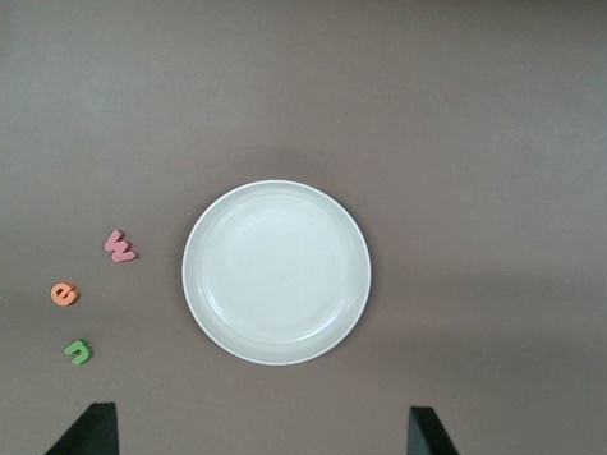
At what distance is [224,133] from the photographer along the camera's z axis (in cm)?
52.8

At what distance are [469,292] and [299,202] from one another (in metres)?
0.211

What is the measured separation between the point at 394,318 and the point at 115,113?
0.376 metres

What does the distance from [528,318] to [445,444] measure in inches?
18.62

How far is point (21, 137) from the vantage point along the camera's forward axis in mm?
533

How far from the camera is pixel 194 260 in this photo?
20.69 inches

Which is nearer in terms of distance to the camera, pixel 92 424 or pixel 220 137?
pixel 92 424

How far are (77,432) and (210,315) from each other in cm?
41.7

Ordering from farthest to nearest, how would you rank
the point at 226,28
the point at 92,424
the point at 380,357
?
the point at 380,357
the point at 226,28
the point at 92,424

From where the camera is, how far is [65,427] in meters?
0.572

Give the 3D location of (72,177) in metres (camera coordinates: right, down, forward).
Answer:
(-0.252, -0.055, 0.536)

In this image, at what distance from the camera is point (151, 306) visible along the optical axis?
21.71 inches

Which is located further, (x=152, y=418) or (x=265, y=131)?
(x=152, y=418)

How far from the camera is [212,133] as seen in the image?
52.8 cm

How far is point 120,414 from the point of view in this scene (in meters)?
0.568

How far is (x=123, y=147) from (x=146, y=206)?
0.221ft

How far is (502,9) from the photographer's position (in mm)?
508

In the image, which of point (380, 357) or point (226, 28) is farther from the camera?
point (380, 357)

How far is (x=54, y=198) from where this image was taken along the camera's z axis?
0.539 m

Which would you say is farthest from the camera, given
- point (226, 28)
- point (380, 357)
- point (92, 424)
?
point (380, 357)

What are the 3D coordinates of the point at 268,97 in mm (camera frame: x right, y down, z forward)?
(-36, -136, 523)

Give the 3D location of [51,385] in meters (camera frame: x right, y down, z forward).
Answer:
(-0.293, 0.184, 0.566)

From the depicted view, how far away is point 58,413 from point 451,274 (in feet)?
1.577
